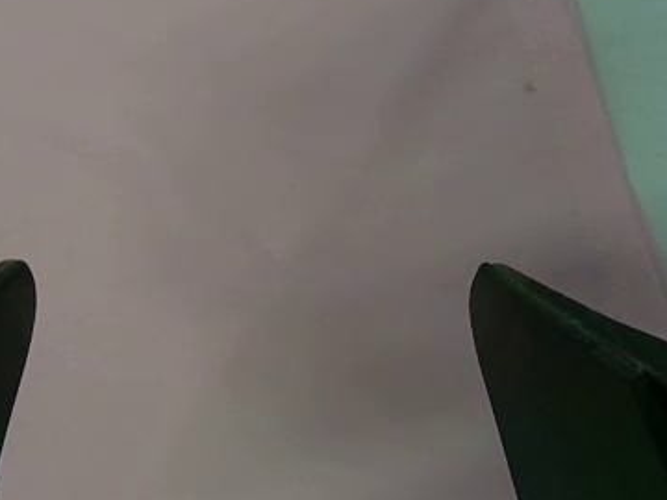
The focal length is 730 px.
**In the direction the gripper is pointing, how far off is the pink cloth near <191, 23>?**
~13.5 centimeters

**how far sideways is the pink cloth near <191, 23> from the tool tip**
1.9 centimeters left

